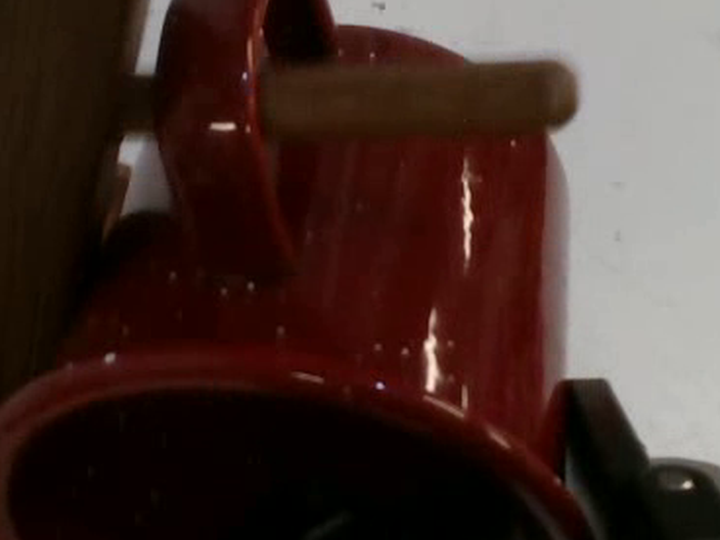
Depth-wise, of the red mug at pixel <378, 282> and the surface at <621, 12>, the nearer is the red mug at pixel <378, 282>.
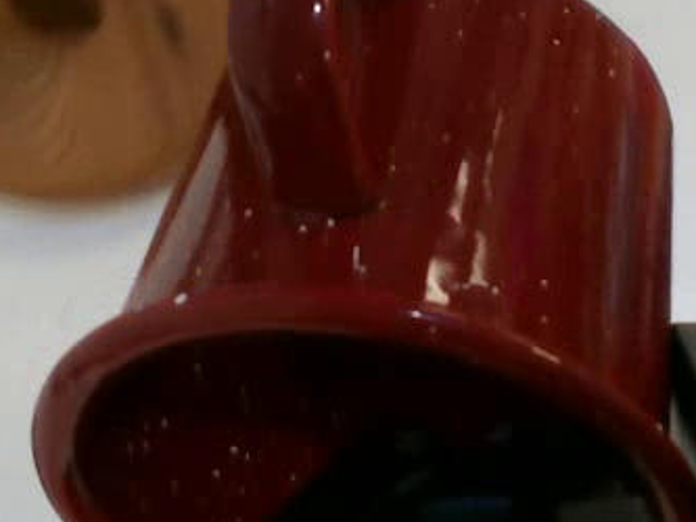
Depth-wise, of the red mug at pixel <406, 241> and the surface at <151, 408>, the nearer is the red mug at pixel <406, 241>.
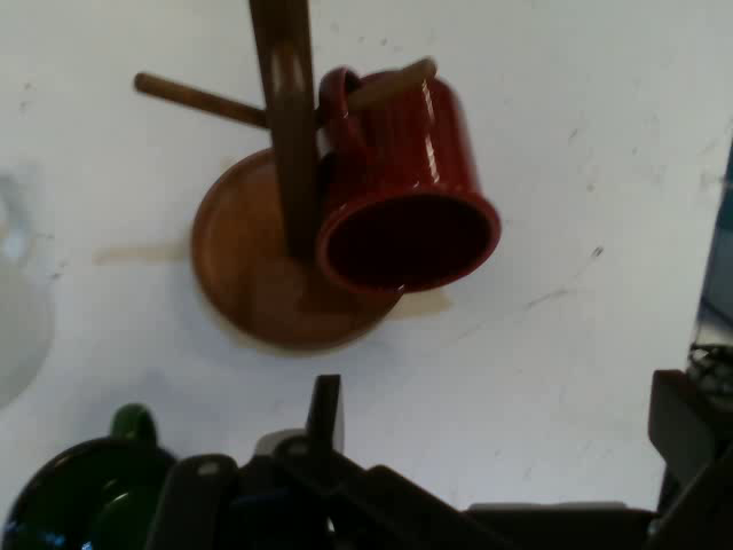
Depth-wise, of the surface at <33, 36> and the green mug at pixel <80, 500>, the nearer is the green mug at pixel <80, 500>.
